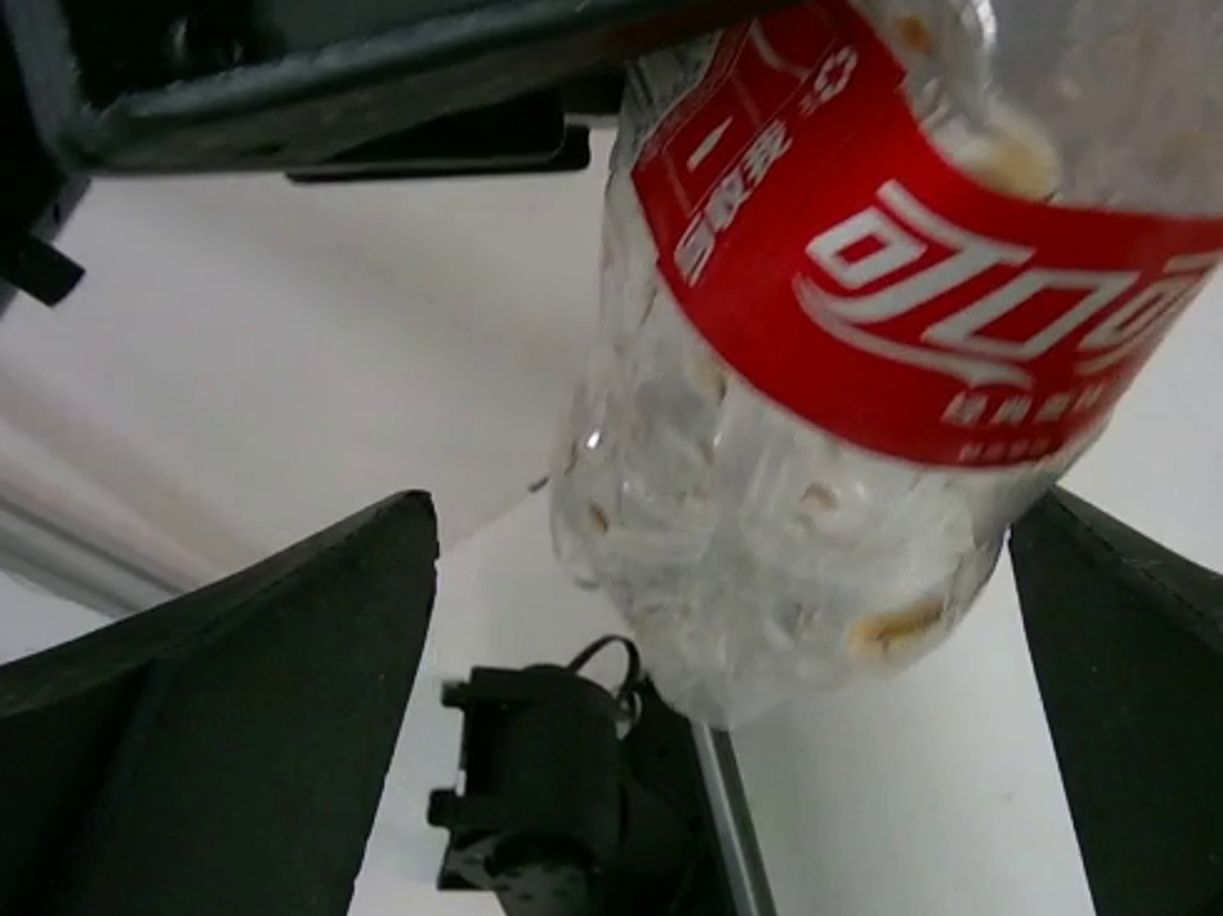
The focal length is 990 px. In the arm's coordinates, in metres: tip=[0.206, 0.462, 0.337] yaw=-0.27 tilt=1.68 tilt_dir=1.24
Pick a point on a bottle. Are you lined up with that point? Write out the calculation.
Bottle: at (917, 208)
Going straight down, the gripper lands at: (724, 506)
Error right in the picture ≈ 0.052 m
Error up in the picture ≈ -0.033 m (as if seen from straight overhead; perspective puts the point's pixel above the landing spot)
Picture right, in the arm's axes = (cos(yaw), sin(yaw)) = (cos(-0.27), sin(-0.27)) = (0.964, -0.267)
Picture up, in the arm's axes = (-sin(yaw), cos(yaw)) = (0.267, 0.964)
Move = error right · picture right + error up · picture up = 0.052 · (0.964, -0.267) + (-0.033) · (0.267, 0.964) = (0.041, -0.046) m
Target = tip + move = (0.206, 0.462) + (0.041, -0.046) = (0.247, 0.416) m
Length of the move = √(0.041² + (-0.046)²) = 0.062 m
Lined up (within 0.02 m)? 0.062 ≥ 0.02, so no
